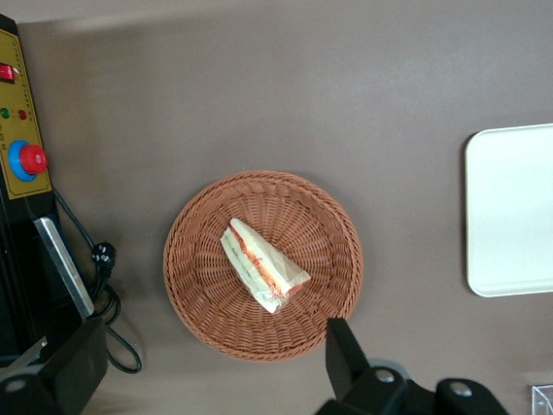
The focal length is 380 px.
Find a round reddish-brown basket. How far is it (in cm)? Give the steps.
Pixel: (203, 291)
Edges: (194, 333), (331, 196)
Size in pixels = sqrt((331 - 194)^2 + (333 - 196)^2) = 194 px
Actual size: about 29.2 cm
Depth = focal length * actual size / size in pixels = 380 * 29.2 / 194 = 57.2 cm
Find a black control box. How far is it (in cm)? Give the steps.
Pixel: (11, 154)
Edges: (16, 24), (16, 357)
Size in pixels = 357 - 24 = 333 px
Actual size: about 46.2 cm
Depth = focal length * actual size / size in pixels = 380 * 46.2 / 333 = 52.7 cm
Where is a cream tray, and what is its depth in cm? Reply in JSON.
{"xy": [519, 213], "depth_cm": 58.6}
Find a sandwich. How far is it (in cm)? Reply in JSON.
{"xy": [262, 267], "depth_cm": 50.2}
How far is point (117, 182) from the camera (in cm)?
59.2
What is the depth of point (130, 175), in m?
0.590
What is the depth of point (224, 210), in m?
0.577
